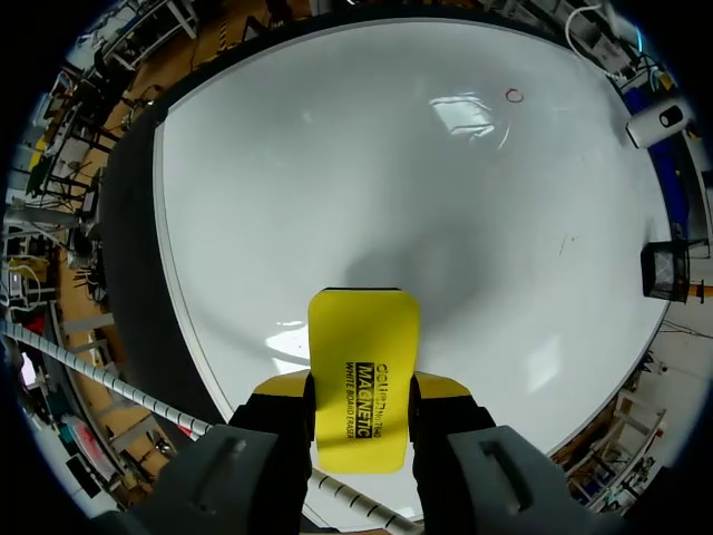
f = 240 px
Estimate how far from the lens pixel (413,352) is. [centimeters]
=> roughly 9.3 cm
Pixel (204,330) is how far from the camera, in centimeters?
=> roughly 16.1 cm
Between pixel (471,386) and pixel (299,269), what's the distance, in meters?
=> roughly 0.161 m
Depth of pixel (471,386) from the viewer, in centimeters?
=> roughly 15.8 cm
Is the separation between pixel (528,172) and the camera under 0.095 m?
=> no
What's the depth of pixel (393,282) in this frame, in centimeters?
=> roughly 15.8 cm
